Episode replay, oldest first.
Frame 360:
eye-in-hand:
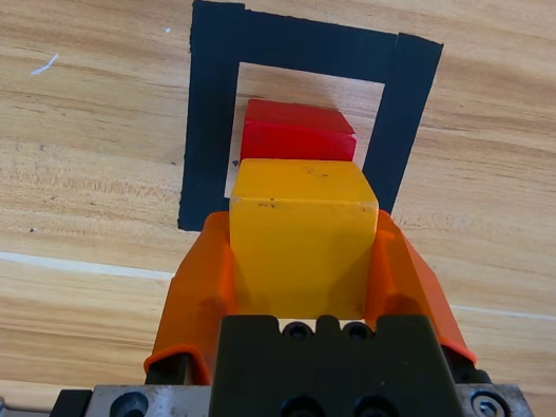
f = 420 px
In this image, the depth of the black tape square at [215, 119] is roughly 7.1 in.
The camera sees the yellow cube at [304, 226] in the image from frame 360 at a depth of 4.5 in.
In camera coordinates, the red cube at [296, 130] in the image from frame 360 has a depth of 5.6 in.
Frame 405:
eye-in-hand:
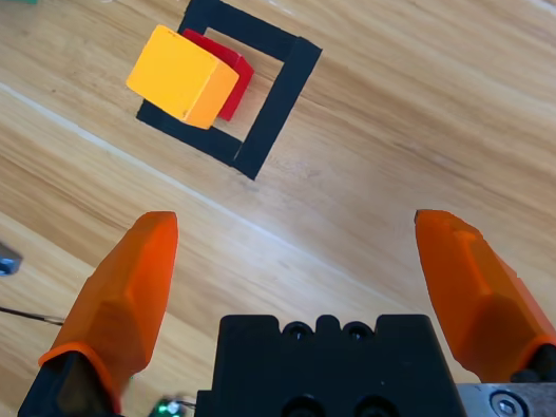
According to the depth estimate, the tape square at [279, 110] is 11.4 in from the camera.
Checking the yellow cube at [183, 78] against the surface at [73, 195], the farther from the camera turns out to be the surface at [73, 195].
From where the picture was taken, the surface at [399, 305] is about 11.2 in away.
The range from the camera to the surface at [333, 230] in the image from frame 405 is 11.4 in.
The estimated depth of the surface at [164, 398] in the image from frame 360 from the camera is 2.9 in.
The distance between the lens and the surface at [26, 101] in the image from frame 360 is 6.9 in.
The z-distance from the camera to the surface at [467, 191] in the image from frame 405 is 10.8 in.
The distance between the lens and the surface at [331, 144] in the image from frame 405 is 11.2 in.
